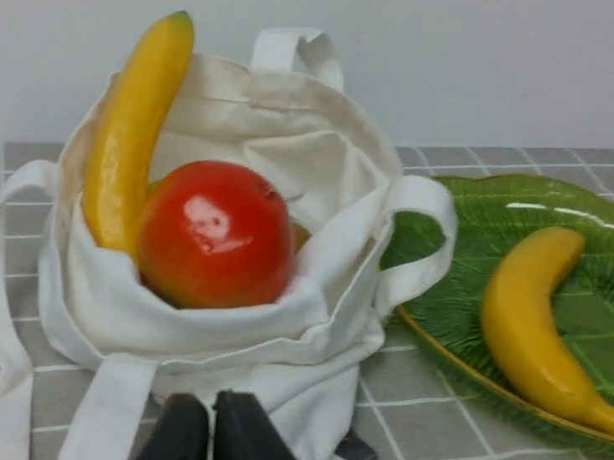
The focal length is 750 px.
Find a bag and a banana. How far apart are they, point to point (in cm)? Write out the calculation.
Bag: pixel (266, 117), depth ~ 45.6 cm
Banana: pixel (148, 83), depth ~ 40.1 cm
Offset across the image ~ 6.8 cm
Depth offset = 45.6 - 40.1 = 5.5 cm
Total distance = sqrt(offset across the image**2 + depth offset**2) = sqrt(6.8**2 + 5.5**2) = 8.7 cm
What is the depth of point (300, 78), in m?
0.436
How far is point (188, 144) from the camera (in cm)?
46.4
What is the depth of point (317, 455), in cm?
35.9
